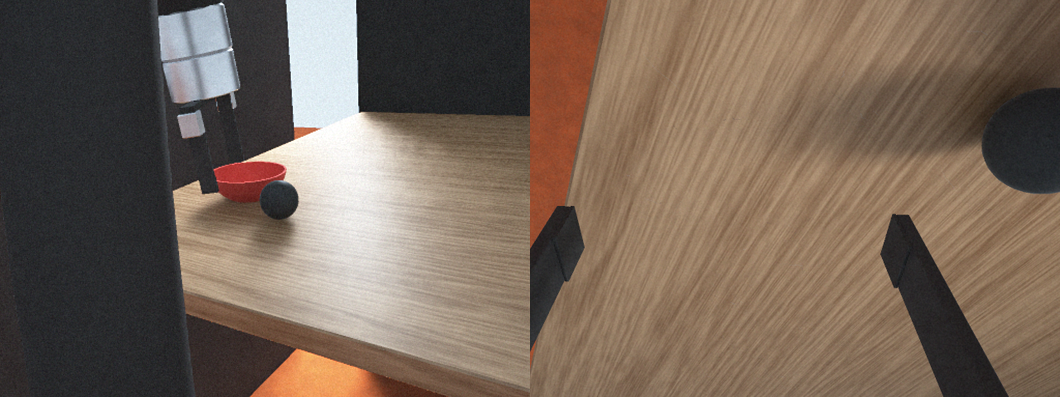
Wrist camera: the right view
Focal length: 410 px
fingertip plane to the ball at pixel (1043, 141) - 7.6 centimetres
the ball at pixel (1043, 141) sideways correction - right 14.8 centimetres
